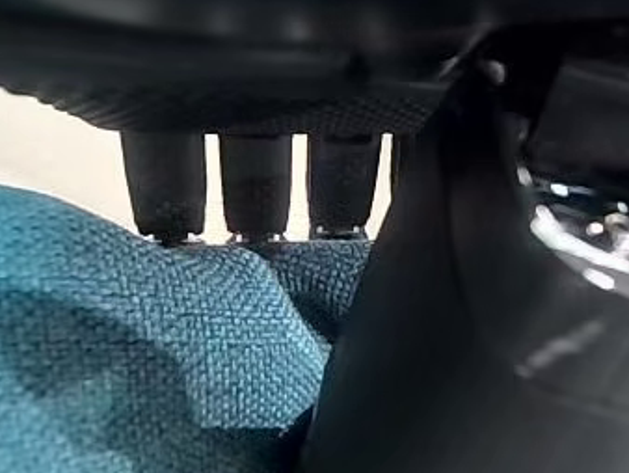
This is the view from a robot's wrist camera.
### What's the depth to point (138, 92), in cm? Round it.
7 cm

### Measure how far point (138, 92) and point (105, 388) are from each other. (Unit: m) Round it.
0.04 m

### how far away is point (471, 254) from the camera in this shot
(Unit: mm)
65 mm

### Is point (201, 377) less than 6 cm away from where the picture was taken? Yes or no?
no

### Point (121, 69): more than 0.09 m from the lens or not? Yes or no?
no

